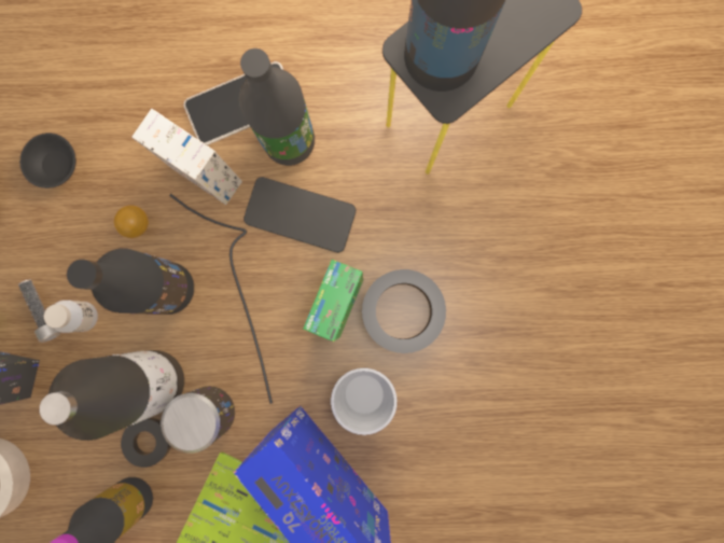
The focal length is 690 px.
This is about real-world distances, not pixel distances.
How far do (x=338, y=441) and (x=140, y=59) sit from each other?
621 millimetres

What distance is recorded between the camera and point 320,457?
830 millimetres

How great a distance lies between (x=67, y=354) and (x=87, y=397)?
31.4 cm

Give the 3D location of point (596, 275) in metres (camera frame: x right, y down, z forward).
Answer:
(0.328, 0.005, 0.981)

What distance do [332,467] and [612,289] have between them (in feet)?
1.512

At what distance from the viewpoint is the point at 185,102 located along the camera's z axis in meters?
0.996

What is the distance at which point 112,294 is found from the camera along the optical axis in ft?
2.476

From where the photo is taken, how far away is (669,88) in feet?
3.279

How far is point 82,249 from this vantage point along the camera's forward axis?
99.1 cm

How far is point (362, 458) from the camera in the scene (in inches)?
38.05

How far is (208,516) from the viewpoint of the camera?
0.953 meters

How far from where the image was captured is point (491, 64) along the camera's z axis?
2.305 feet

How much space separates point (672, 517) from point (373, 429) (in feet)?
1.431

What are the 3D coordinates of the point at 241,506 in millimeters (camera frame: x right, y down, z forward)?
(-166, 324, 953)

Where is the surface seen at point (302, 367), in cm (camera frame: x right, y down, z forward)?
(-8.4, 13.6, 97.6)

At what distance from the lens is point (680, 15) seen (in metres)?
1.007
